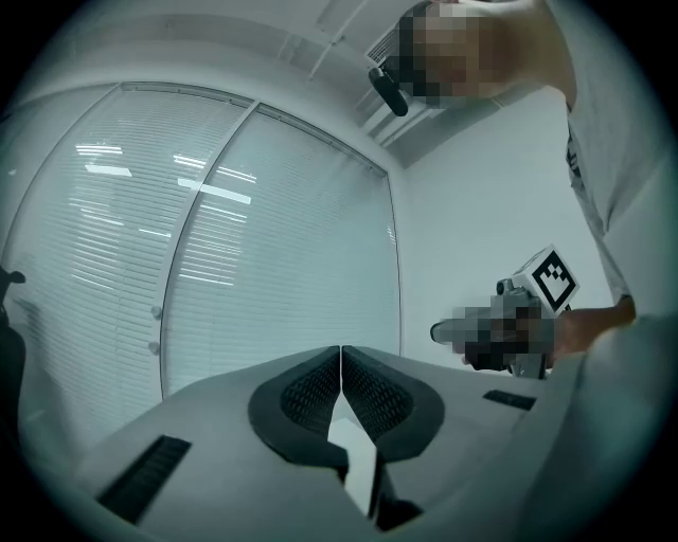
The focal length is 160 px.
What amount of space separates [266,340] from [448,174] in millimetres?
1589

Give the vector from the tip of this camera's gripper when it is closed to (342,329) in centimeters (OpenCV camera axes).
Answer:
(0.6, 21.7, 59.8)

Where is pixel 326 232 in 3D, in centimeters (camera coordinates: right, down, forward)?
(-6.3, -19.1, 76.8)

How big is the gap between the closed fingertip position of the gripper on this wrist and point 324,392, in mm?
37

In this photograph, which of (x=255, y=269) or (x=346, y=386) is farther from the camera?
(x=255, y=269)

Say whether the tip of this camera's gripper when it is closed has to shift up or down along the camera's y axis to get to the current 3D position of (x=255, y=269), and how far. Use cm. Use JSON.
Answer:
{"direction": "up", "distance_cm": 6.0}

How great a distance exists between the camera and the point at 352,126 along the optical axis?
3.732 ft

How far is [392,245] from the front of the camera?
1.05 m

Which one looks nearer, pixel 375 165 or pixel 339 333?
pixel 339 333

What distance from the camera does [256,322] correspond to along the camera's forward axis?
0.52m

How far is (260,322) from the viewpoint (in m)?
0.52

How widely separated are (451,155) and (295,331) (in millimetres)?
1683

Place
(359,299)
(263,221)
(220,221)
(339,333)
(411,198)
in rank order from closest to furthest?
(220,221)
(263,221)
(339,333)
(359,299)
(411,198)

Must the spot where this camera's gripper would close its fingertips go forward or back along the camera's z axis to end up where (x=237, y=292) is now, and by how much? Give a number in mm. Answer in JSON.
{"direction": "forward", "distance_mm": 392}

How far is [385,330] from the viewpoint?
2.815 ft

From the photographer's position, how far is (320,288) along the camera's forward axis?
68.9 centimetres

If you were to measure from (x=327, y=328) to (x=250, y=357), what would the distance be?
0.33 metres

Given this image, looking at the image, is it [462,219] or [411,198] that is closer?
[462,219]

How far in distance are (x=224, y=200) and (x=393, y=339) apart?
110.0 cm

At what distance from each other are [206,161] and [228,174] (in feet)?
0.40

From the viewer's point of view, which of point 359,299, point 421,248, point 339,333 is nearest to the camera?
point 339,333

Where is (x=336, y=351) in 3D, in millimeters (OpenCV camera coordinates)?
(-2, 54, 99)

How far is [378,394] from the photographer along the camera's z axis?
0.07 metres

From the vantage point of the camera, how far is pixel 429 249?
104.6 cm

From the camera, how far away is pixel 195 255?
1.435 feet

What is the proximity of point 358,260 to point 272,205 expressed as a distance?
1.641 ft

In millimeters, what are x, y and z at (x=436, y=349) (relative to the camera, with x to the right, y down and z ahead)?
(536, 436, 750)
